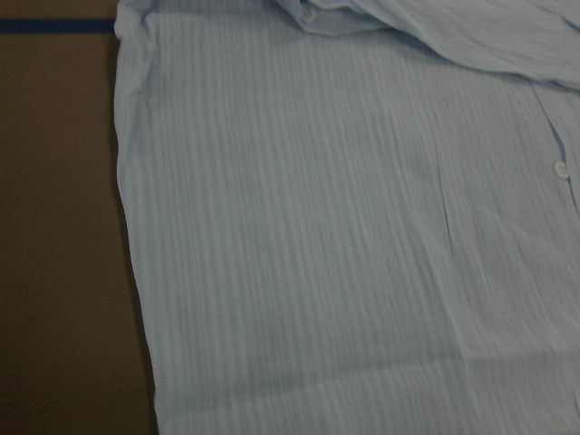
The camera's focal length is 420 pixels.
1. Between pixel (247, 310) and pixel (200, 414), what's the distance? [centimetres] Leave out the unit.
4.7
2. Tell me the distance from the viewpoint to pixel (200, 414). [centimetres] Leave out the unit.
17.8
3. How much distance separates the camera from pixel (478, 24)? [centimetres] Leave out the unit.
28.9
